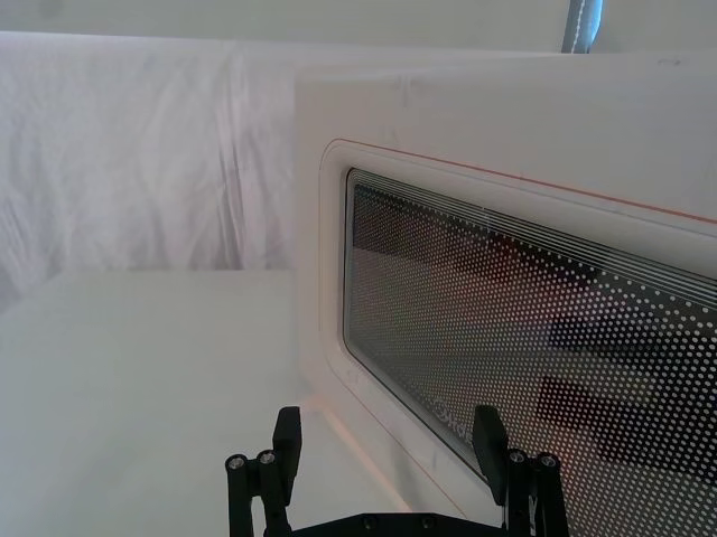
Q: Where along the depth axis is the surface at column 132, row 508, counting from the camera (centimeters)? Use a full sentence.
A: The surface at column 132, row 508 lies at roughly 27.3 centimeters from the camera.
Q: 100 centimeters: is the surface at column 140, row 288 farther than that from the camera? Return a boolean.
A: false
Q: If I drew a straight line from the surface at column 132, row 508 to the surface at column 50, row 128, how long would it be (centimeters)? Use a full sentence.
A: The actual distance between the surface at column 132, row 508 and the surface at column 50, row 128 is close to 55.5 centimeters.
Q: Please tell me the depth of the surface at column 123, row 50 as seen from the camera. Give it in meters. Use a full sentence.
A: The distance from the camera to the surface at column 123, row 50 is 0.583 meters.
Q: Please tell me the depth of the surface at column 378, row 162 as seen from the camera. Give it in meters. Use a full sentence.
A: Measured from the camera, the surface at column 378, row 162 is 0.236 meters away.
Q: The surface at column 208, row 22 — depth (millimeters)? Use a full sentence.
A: Measured from the camera, the surface at column 208, row 22 is 797 millimeters away.
